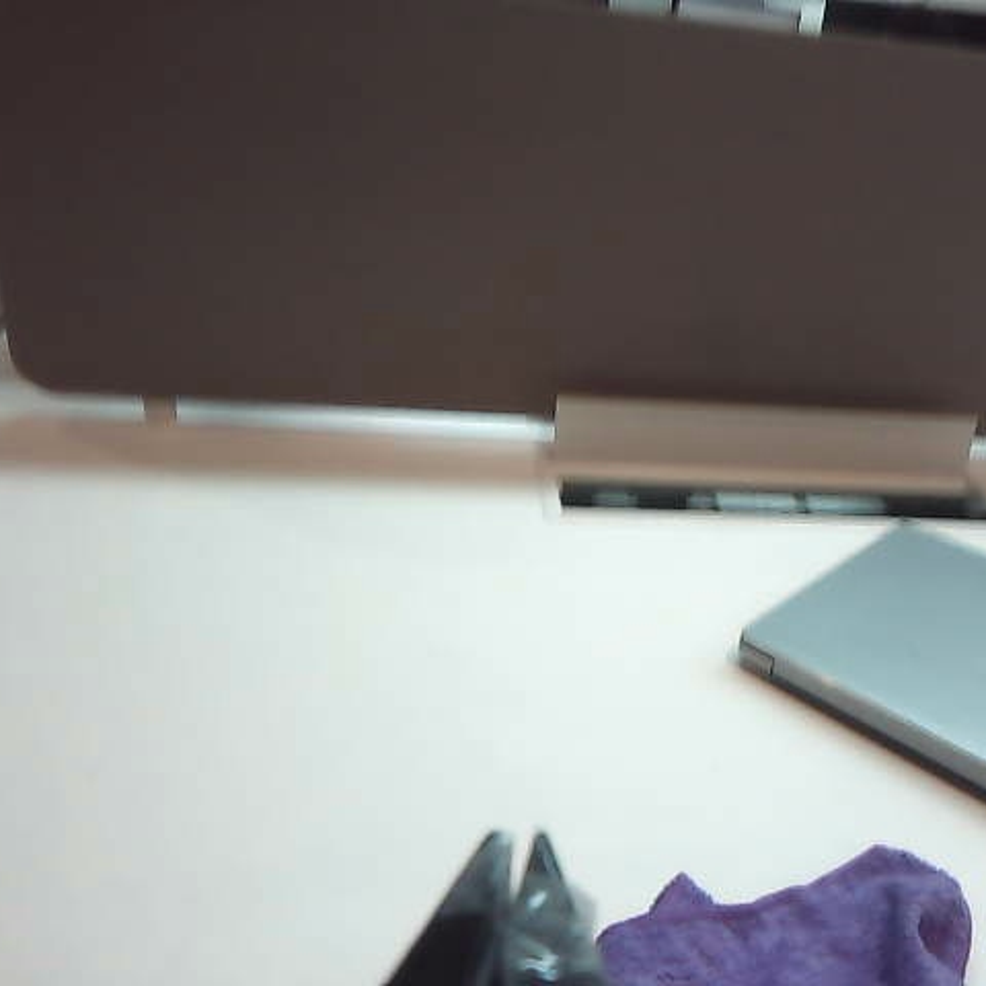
<question>side-to-side offset of the fuzzy purple rag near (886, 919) from fingertips
1) 11.4 cm left
2) 11.4 cm right</question>
<answer>2</answer>
<question>Along the approach direction, how far is the fuzzy purple rag past the fingertips?
1) 17.3 cm
2) 9.9 cm</question>
<answer>1</answer>
